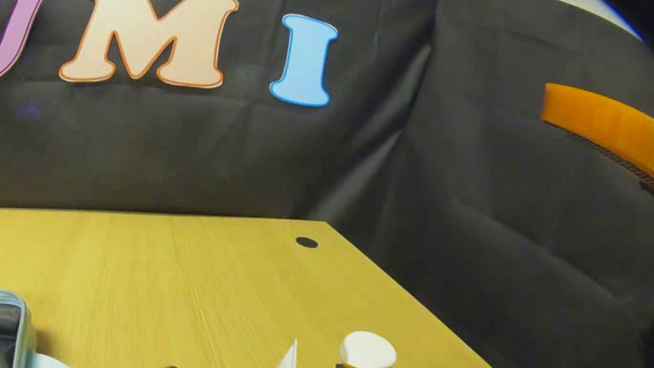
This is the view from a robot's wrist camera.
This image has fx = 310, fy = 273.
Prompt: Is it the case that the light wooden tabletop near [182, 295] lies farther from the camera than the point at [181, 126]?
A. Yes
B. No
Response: B. No

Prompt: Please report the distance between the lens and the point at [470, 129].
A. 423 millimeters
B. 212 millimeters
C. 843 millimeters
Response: C. 843 millimeters

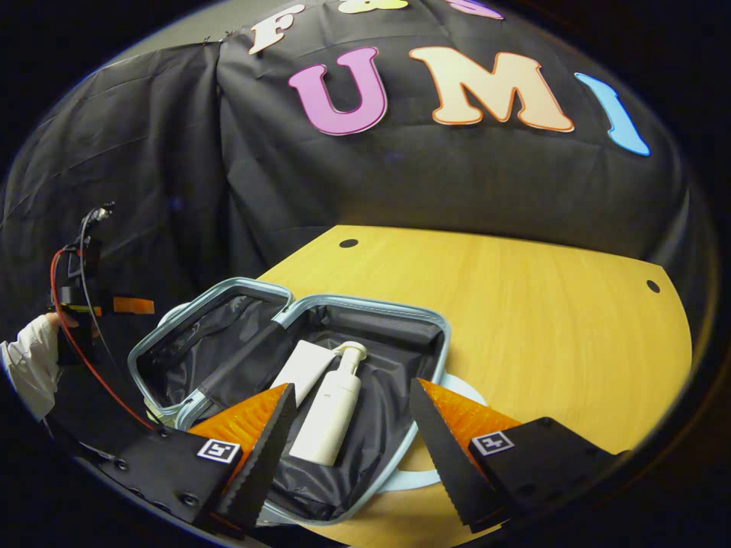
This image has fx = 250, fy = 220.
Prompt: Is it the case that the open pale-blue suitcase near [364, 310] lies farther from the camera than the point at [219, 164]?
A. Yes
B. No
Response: B. No

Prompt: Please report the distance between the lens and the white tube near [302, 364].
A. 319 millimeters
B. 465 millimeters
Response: A. 319 millimeters

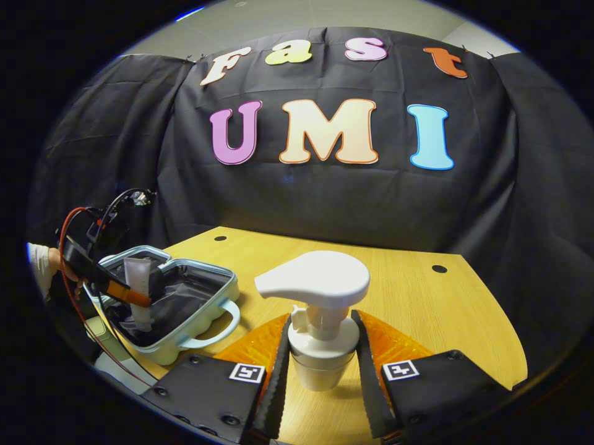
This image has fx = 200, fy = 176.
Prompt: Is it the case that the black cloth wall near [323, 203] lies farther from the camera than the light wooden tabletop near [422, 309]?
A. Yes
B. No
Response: A. Yes

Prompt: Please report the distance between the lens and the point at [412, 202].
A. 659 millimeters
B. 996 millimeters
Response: A. 659 millimeters

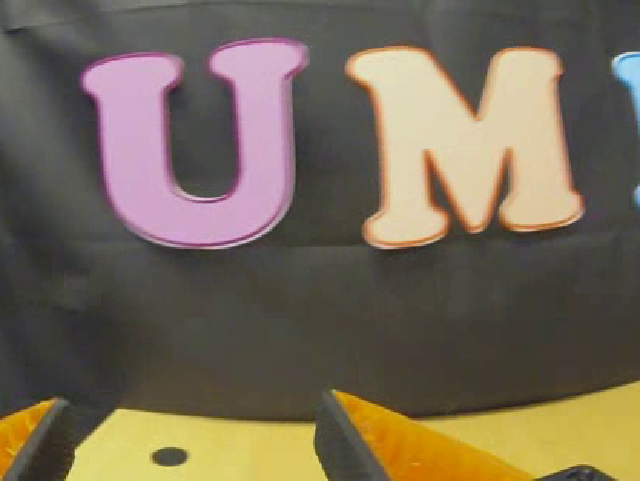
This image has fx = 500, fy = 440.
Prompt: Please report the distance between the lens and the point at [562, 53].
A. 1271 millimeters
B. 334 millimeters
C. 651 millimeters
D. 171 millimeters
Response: C. 651 millimeters

